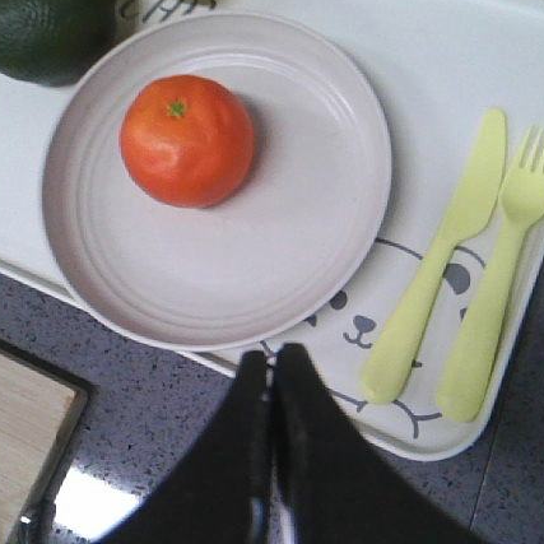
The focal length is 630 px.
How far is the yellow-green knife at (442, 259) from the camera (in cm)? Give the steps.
Physical size ≈ 16.3 cm
Edge pixels: (373, 402), (506, 128)
Apparent size = sqrt((506 - 373)^2 + (402 - 128)^2) = 305 px
Distance from the camera = focal length * physical size / apparent size = 630 * 16.3 / 305 = 33.7 cm
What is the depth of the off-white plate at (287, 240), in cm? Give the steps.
Physical size ≈ 19.8 cm
Edge pixels: (42, 216), (390, 146)
Apparent size = sqrt((390 - 42)^2 + (216 - 146)^2) = 355 px
Distance from the camera = focal length * physical size / apparent size = 630 * 19.8 / 355 = 35.1 cm
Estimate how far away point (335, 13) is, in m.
0.39
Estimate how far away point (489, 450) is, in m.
0.30
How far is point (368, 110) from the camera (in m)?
0.36
